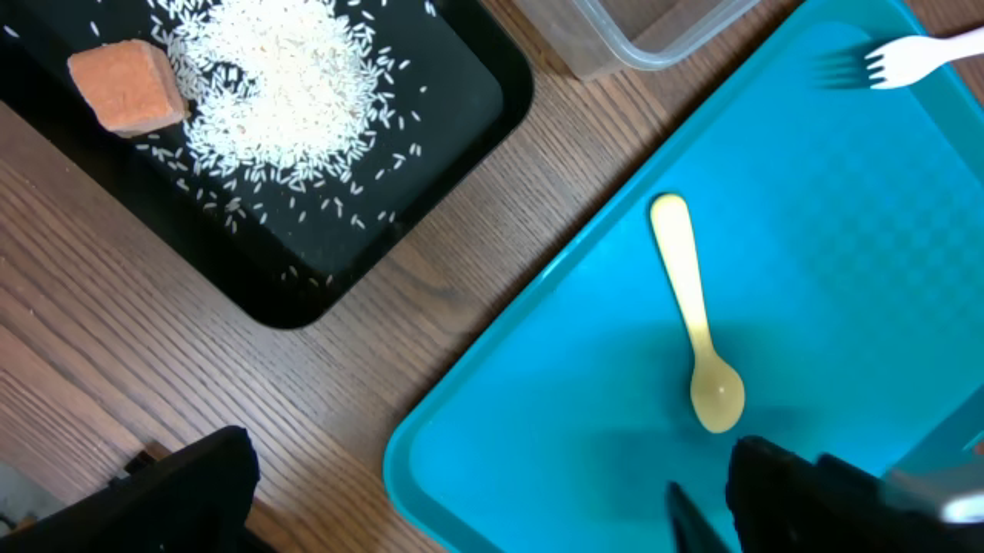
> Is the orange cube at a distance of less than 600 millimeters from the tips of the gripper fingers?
Yes
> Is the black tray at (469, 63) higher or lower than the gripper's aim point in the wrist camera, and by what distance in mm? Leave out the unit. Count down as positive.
-58
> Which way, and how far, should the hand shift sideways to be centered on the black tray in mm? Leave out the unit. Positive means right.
-13
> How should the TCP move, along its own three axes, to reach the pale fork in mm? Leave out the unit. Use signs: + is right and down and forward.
(229, -62, 227)
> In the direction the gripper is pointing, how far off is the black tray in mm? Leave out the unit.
224
